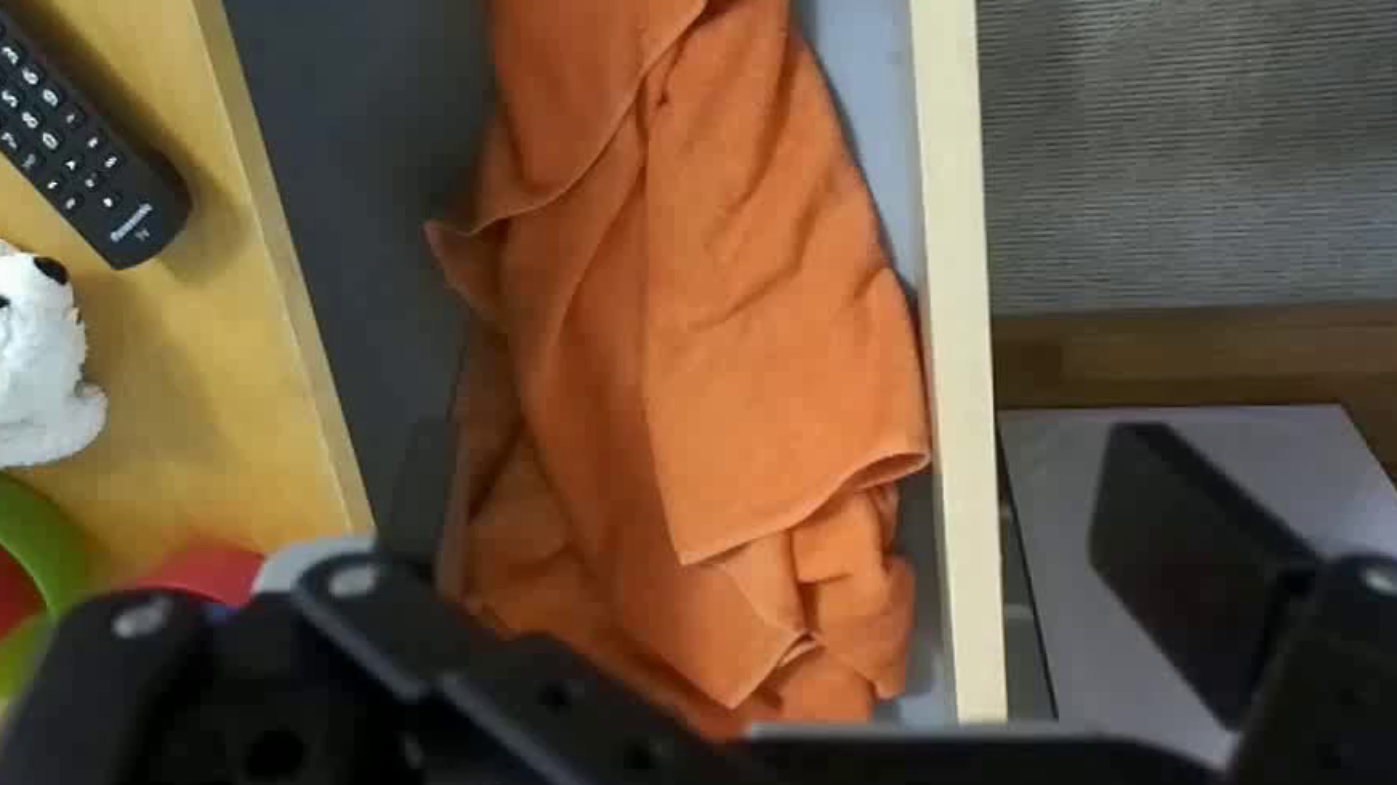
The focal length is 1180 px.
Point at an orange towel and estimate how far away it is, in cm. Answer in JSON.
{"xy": [692, 386], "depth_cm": 66.9}
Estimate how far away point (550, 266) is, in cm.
67.1
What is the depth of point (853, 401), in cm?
65.8
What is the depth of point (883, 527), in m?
0.681
